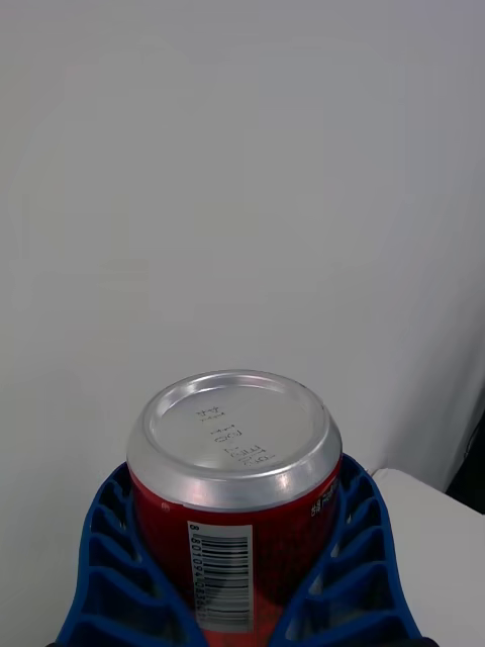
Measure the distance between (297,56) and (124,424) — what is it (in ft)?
0.869

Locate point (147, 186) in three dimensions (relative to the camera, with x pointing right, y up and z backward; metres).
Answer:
(-0.051, 0.075, -0.214)

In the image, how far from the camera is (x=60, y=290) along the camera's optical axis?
198 mm

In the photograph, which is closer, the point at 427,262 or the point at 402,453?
the point at 427,262

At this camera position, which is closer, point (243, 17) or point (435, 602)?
point (243, 17)

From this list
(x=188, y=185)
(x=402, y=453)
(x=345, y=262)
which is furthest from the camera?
(x=402, y=453)

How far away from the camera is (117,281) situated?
219 millimetres

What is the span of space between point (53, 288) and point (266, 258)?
0.525 ft

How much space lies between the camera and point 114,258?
0.702ft

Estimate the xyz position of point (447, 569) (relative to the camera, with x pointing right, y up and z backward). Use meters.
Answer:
(0.295, -0.349, -0.562)

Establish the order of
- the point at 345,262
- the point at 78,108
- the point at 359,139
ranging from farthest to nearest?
the point at 345,262
the point at 359,139
the point at 78,108

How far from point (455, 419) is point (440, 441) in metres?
0.080

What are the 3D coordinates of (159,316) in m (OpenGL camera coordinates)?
(-0.051, 0.005, -0.249)

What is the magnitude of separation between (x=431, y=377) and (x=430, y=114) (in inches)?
18.70

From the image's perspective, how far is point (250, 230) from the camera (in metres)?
0.282

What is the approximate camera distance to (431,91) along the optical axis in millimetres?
391

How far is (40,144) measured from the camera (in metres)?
0.170

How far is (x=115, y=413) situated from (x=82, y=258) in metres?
0.100

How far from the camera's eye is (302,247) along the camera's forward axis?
333 millimetres

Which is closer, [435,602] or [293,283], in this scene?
[293,283]

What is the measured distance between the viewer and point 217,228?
260 millimetres

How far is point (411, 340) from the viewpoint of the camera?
0.595 metres

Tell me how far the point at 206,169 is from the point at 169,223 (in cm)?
4.1
